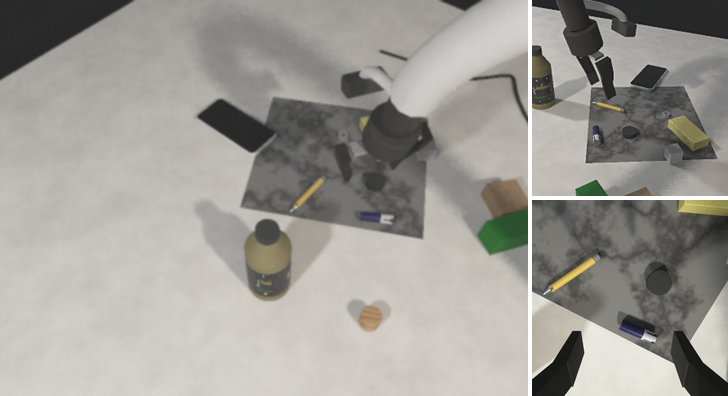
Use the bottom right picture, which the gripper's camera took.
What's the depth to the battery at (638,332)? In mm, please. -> The camera sees the battery at (638,332) at a depth of 200 millimeters.
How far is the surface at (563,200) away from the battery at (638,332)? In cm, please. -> As the crow flies, the surface at (563,200) to the battery at (638,332) is 18.6 centimeters.
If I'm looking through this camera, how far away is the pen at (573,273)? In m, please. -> The estimated depth of the pen at (573,273) from the camera is 0.191 meters.
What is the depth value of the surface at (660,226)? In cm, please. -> Looking through the camera, the surface at (660,226) is about 19.7 centimeters away.
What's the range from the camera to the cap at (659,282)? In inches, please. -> The cap at (659,282) appears at a camera distance of 7.7 inches.
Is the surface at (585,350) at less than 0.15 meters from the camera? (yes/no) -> no
